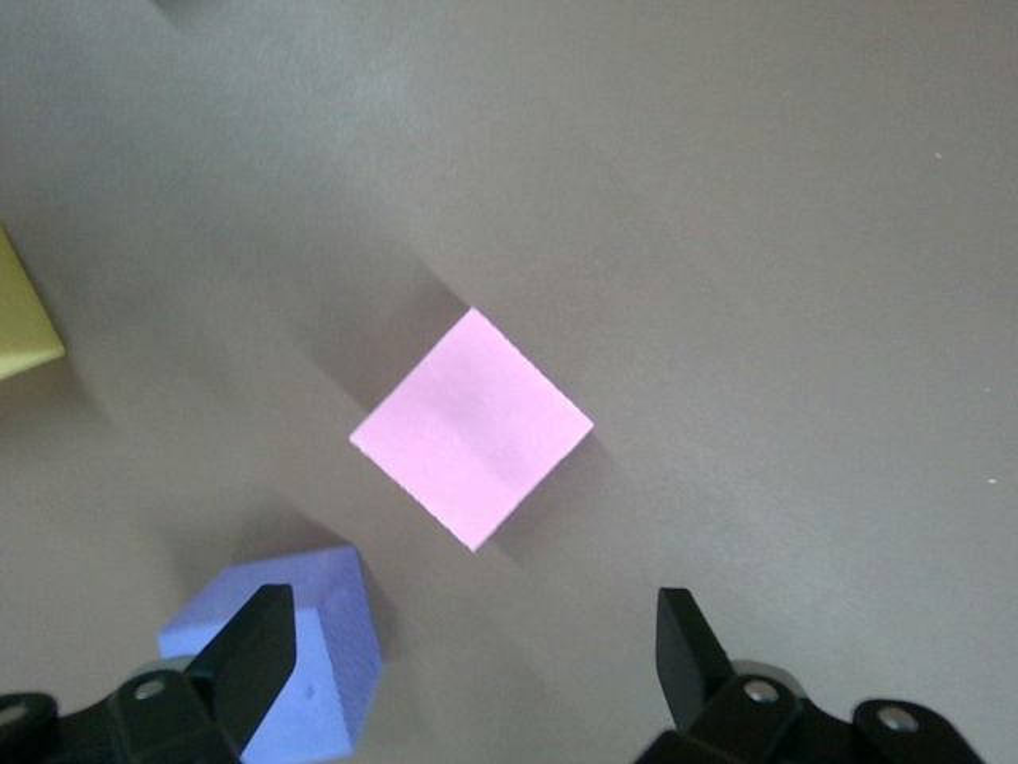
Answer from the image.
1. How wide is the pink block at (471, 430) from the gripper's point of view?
6.2 cm.
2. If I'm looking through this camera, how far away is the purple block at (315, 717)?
22.4 cm.
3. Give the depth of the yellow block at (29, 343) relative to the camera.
24.7 cm.
